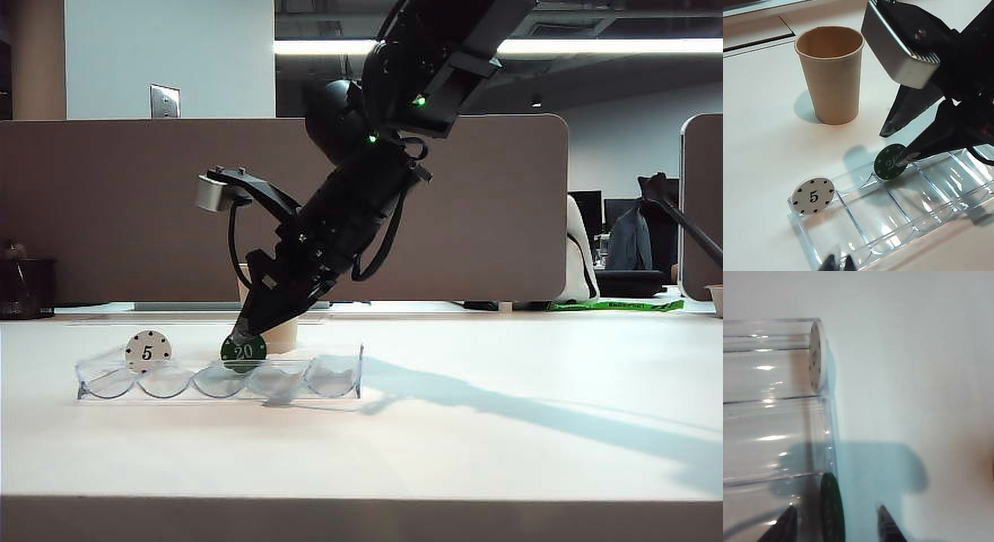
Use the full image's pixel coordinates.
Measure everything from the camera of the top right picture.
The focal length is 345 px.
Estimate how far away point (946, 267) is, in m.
0.27
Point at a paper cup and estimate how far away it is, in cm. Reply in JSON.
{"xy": [830, 72], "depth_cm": 34.9}
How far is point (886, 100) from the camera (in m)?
0.44
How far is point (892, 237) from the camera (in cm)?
29.1
